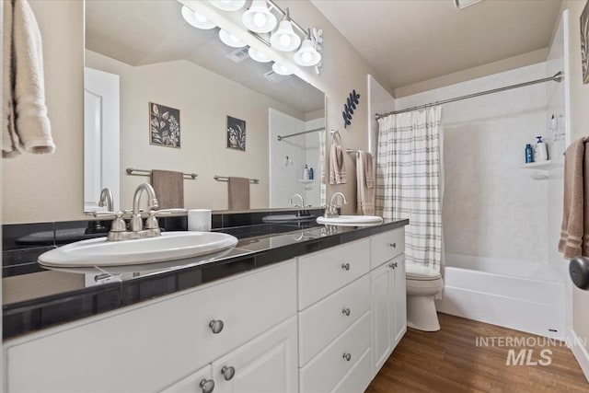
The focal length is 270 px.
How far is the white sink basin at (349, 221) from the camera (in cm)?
154.4
